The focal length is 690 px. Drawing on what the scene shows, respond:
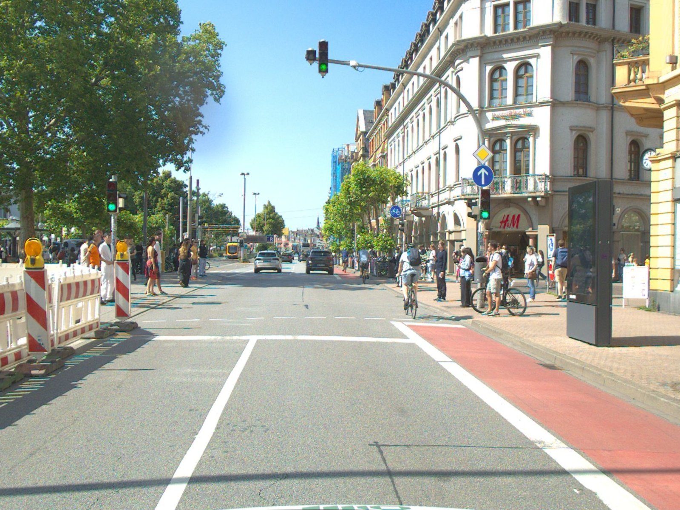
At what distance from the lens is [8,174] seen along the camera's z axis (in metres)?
30.8

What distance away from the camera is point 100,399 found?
696 centimetres

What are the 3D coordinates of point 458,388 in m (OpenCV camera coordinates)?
(1.34, 1.44, 7.83)

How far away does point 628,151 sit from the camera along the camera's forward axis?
39.0m

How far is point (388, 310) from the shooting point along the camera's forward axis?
17583 millimetres

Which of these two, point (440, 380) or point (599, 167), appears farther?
point (599, 167)

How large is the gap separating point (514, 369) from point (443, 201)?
3591cm

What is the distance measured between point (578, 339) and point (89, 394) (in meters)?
8.05

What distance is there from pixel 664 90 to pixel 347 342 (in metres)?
12.2

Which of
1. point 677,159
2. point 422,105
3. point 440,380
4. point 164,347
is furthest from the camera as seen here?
point 422,105

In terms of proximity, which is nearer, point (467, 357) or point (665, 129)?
point (467, 357)

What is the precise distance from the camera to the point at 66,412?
639cm

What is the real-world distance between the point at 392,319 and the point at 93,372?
8016 millimetres

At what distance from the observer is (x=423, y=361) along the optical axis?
32.1 feet

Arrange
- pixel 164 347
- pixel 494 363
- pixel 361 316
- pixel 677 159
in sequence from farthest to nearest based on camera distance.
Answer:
pixel 677 159
pixel 361 316
pixel 164 347
pixel 494 363

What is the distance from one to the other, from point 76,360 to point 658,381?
7475 mm

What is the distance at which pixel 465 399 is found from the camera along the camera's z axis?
731 centimetres

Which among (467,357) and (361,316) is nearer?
(467,357)

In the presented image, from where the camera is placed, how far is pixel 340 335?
1211 centimetres

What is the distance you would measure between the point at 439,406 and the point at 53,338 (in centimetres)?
567

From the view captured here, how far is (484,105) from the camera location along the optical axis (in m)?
39.4

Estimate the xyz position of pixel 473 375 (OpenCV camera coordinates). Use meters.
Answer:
(1.69, 1.45, 8.73)

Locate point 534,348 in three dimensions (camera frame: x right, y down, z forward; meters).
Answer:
(3.21, 1.47, 11.43)
